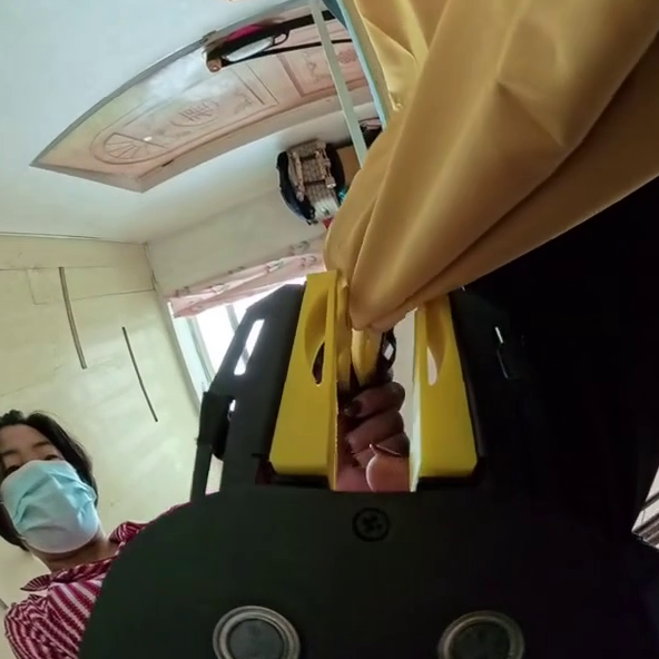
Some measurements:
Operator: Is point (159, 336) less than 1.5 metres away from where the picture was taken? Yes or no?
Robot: No
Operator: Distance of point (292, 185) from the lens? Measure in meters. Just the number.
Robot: 2.27
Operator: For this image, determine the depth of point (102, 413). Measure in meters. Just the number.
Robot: 2.62
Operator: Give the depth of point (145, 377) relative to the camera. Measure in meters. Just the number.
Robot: 3.30
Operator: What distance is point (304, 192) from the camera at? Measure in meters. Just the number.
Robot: 2.27
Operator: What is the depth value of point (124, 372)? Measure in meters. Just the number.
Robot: 3.02
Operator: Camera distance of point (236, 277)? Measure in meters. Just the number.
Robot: 3.38
